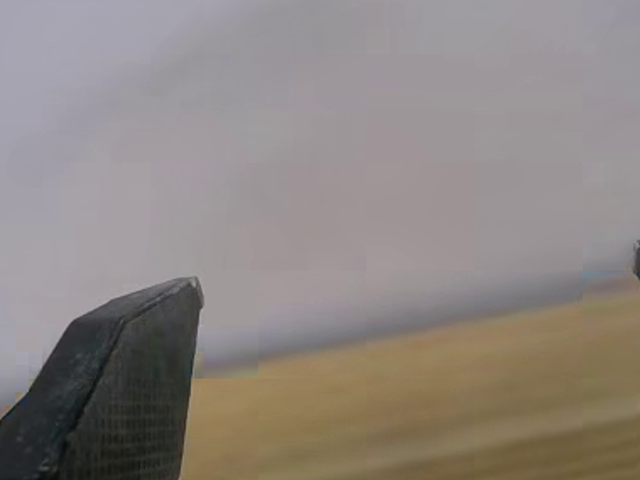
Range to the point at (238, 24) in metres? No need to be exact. 0.19 m
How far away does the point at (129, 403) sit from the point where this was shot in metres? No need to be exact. 0.08 m
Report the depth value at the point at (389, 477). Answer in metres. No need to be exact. 0.24 m
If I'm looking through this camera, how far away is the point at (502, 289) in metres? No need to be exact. 0.27 m
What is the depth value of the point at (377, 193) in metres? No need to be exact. 0.23 m
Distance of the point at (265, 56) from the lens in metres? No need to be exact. 0.19 m
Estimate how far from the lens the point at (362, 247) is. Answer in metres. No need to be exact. 0.25 m
